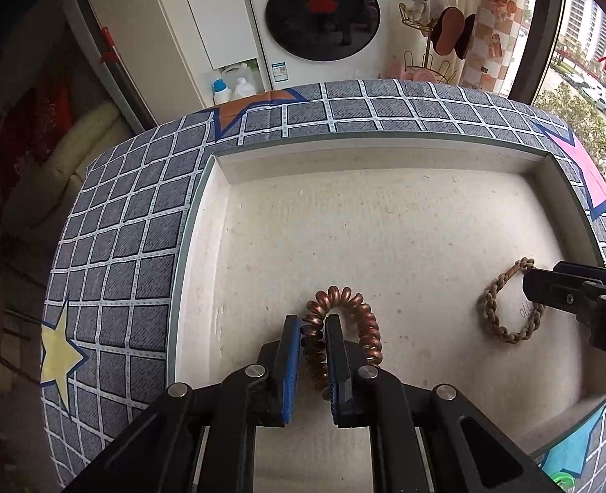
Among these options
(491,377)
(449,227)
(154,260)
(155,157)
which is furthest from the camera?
(155,157)

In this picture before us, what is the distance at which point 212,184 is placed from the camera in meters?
0.165

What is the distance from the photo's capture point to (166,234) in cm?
18.5

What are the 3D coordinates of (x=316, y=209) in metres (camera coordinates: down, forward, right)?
(-0.025, 0.168, 0.009)

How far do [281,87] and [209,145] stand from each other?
3.736ft

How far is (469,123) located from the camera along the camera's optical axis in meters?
0.199

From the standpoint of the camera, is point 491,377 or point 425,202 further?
point 425,202

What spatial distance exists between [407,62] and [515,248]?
1.293 meters

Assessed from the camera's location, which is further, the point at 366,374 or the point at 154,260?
the point at 154,260

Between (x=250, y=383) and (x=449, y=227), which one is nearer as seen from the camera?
(x=250, y=383)

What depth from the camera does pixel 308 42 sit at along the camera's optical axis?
0.867 metres

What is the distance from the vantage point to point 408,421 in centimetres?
5.0

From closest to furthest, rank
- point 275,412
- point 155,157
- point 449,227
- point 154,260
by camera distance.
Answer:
point 275,412
point 449,227
point 154,260
point 155,157

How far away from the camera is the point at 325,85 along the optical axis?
0.239 metres

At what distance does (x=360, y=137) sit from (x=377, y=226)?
61mm

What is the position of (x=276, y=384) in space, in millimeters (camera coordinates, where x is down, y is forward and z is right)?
(44, 72, -9)

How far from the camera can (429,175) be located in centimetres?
16.9

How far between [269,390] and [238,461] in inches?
1.24

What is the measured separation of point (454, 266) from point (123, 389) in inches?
9.69

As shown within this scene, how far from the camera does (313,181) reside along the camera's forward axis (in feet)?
0.589

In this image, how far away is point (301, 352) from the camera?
12.6 cm

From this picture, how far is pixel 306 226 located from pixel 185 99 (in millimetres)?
994

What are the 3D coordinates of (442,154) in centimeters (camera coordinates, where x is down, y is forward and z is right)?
(-7.0, 16.0, 10.4)
